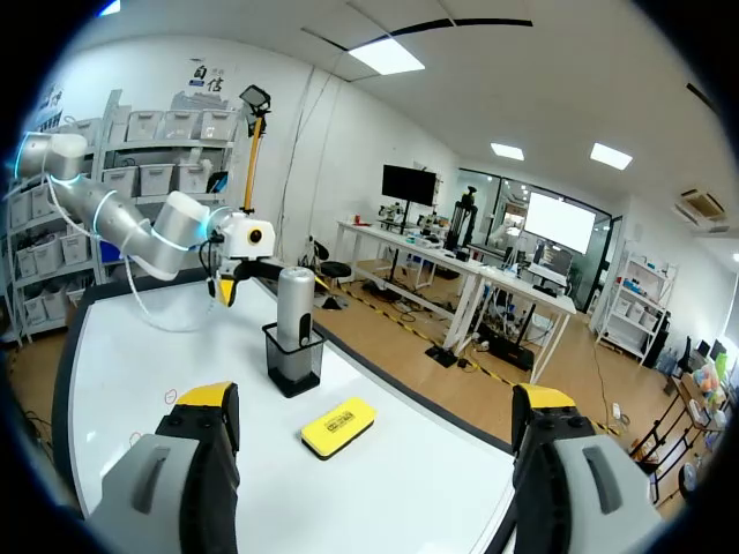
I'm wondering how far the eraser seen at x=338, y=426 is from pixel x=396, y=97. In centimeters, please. Approximately 375 centimeters
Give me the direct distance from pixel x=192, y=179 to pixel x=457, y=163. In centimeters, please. Approximately 562 centimeters
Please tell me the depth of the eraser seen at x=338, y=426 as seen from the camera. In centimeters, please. Approximately 28 centimeters
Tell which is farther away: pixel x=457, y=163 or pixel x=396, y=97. Pixel x=457, y=163
